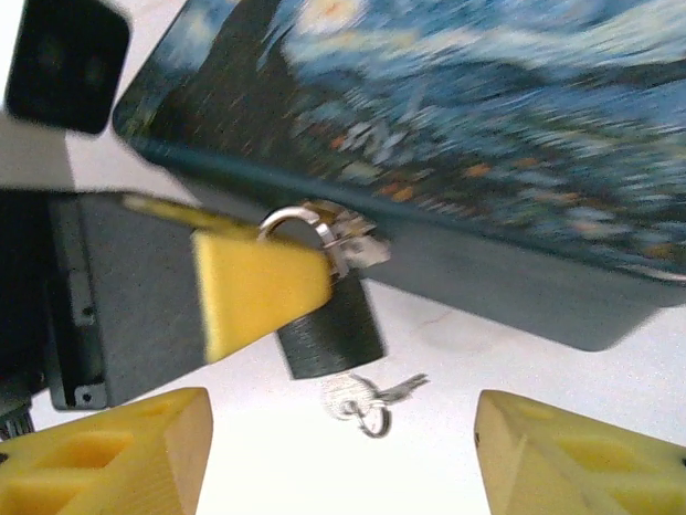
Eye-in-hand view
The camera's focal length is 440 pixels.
### Say whether the spot at <496, 345> sits closer to the lens than the spot at <479, 429> does. Write 1 for yes and 0 for no.
0

### Figure out whether the spot at <139, 46> or the spot at <25, 343> is nearer the camera.
The spot at <25, 343>.

### how far is it the spot at <495, 60> to the spot at <514, 8>
Approx. 0.017 m.

### What is the depth value of the spot at <343, 38>?
Approx. 0.148 m.

